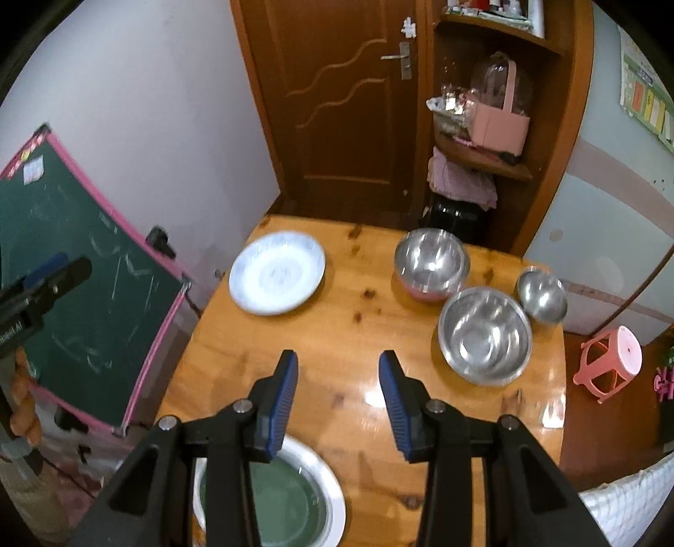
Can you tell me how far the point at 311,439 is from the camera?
1.000ft

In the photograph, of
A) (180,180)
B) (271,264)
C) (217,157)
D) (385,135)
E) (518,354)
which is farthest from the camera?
(385,135)

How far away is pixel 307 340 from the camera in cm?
39.1

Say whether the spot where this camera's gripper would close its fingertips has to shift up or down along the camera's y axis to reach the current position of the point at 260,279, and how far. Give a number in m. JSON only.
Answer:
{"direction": "up", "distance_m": 0.055}

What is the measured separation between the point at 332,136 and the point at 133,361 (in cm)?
134.1

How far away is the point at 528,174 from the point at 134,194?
1269 millimetres

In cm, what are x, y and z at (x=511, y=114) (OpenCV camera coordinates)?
(49.7, -50.1, 47.9)

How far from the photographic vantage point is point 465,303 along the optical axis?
1.148 feet

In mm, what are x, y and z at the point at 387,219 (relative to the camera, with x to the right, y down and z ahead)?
(297, -418, 1481)

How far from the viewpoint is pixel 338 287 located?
0.440m

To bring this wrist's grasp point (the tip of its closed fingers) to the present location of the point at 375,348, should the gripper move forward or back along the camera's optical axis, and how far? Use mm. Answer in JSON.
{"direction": "forward", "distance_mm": 243}

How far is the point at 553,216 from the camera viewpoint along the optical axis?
54.3 cm

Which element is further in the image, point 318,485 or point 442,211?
point 442,211

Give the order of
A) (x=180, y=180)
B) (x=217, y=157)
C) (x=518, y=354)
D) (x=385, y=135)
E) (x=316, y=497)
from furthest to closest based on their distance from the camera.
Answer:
(x=385, y=135) > (x=217, y=157) > (x=180, y=180) > (x=518, y=354) > (x=316, y=497)

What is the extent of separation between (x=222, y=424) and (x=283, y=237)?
1.486 feet

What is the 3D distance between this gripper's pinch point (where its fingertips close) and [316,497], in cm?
24.8

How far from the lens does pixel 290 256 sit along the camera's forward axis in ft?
1.578

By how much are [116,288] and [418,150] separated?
53.54 inches

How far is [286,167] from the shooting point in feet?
4.810

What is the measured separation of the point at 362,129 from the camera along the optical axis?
3.723 ft

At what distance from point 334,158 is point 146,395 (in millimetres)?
1530

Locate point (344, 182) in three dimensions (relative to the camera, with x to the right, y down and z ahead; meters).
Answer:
(0.041, -0.644, 1.450)

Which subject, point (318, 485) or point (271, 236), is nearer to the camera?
point (318, 485)

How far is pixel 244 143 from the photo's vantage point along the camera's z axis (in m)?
1.137

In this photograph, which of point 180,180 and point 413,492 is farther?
point 180,180

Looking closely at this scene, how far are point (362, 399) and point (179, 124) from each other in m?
1.113

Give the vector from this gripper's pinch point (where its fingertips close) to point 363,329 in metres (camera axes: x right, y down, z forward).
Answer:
(0.038, 0.025, 0.262)
